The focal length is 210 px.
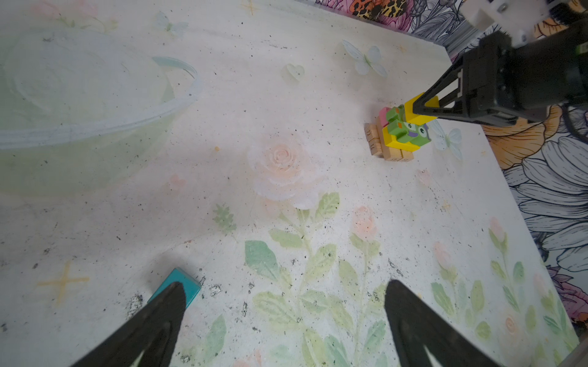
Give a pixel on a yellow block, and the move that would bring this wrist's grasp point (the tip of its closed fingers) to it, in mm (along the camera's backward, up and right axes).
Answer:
[394, 141], offset (-228, 102, 169)

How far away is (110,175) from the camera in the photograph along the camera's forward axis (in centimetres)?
21.4

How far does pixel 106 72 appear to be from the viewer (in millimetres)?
244

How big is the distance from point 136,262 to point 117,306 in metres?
0.036

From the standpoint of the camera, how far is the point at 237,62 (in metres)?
0.316

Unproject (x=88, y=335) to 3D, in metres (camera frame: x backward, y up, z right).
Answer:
(-0.173, -0.125, -0.166)

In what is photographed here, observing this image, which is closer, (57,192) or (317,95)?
(57,192)

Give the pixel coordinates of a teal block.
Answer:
(186, 283)

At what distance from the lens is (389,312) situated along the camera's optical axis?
0.095m

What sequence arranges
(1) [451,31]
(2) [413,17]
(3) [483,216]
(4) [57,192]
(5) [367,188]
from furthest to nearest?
1. (1) [451,31]
2. (2) [413,17]
3. (3) [483,216]
4. (5) [367,188]
5. (4) [57,192]

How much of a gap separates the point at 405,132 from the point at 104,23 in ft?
1.421

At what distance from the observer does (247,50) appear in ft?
1.088

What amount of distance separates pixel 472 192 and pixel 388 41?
0.369 meters

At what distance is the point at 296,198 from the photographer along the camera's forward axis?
0.281 meters

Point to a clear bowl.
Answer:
(95, 104)

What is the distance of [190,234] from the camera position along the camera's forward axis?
0.223 m

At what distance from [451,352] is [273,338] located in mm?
204

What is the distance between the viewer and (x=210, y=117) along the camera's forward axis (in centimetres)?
27.3

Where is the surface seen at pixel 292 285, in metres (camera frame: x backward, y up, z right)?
(-0.244, -0.120, 0.006)

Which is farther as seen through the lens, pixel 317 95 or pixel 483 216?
pixel 483 216
